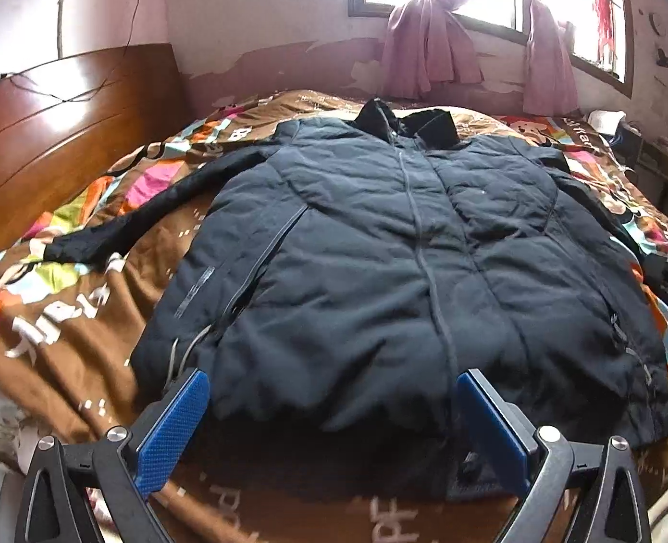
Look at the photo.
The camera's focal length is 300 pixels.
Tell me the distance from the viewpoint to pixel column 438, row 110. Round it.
57 centimetres
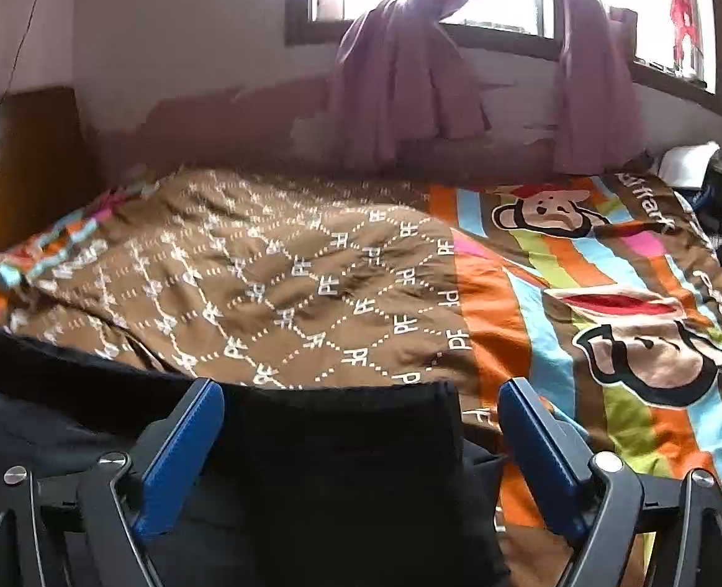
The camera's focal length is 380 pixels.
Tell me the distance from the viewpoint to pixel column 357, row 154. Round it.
109 centimetres
